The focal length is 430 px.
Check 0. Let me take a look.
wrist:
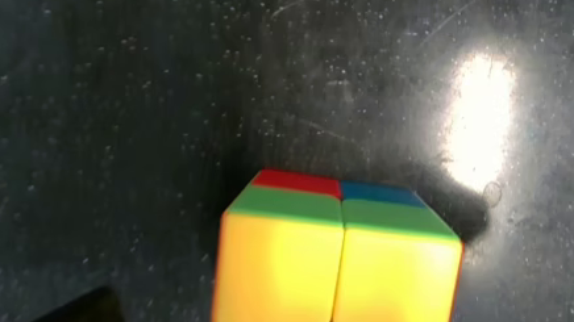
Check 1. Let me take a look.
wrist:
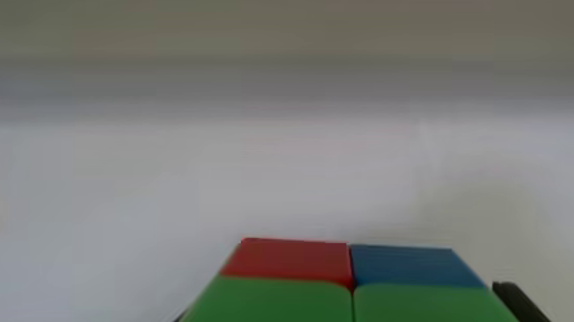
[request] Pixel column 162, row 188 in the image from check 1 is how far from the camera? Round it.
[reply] about 25 cm
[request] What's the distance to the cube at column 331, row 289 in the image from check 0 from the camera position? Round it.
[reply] about 9 cm
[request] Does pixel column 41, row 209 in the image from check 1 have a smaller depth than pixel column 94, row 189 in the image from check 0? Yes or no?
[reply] no
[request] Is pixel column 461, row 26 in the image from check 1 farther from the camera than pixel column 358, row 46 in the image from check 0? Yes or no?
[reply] yes
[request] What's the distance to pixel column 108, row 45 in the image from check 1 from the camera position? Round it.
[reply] about 29 cm
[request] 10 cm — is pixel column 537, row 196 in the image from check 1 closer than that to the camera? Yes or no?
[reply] no
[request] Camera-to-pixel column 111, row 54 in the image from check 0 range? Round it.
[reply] about 14 cm
